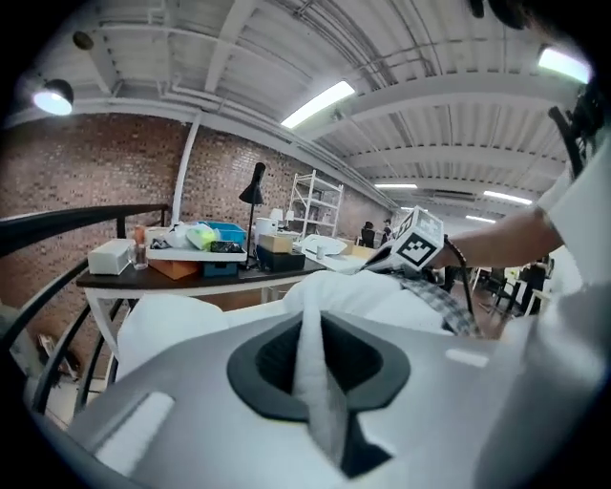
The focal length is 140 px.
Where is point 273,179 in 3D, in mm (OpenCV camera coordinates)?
(-757, -1306, 2827)

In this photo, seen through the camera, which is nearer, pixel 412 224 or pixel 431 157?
pixel 412 224

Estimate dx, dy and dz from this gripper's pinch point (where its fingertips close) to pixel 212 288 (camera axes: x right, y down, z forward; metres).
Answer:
(-0.389, 0.132, 0.379)

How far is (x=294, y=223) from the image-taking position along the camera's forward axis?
335.2 centimetres

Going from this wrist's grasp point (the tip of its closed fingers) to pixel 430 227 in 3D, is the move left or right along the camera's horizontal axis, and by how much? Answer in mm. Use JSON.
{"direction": "right", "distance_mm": 192}

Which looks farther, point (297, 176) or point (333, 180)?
point (333, 180)

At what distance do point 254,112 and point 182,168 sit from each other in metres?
1.43

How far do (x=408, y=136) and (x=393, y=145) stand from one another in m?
0.48

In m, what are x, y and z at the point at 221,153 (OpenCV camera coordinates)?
(-1.558, -1.553, 2.071)

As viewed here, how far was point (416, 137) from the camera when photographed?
202.9cm

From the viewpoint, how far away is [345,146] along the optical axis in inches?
122.38

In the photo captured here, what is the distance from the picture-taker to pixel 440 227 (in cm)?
20.4

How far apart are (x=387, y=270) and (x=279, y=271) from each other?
53.9 centimetres

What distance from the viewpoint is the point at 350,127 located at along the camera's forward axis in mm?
2320

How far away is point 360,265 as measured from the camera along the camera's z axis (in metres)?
1.10

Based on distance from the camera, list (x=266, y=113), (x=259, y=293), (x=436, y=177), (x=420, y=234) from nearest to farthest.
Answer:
(x=420, y=234)
(x=259, y=293)
(x=266, y=113)
(x=436, y=177)

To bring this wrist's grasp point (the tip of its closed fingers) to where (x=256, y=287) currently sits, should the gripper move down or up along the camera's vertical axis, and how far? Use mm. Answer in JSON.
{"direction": "down", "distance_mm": 154}

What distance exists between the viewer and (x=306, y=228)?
3610 mm

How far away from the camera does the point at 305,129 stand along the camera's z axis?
2448 millimetres

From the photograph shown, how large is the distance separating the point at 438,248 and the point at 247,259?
70.6cm

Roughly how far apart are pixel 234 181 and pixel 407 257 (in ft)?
9.38

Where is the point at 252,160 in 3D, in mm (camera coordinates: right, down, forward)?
(-1100, -1551, 2459)

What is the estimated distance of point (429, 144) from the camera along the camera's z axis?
2086 mm

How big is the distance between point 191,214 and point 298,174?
235.0 centimetres

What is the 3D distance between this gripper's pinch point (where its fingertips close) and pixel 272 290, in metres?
1.56

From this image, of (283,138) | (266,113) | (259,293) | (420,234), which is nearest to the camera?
(420,234)

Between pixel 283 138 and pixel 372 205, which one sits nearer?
pixel 283 138
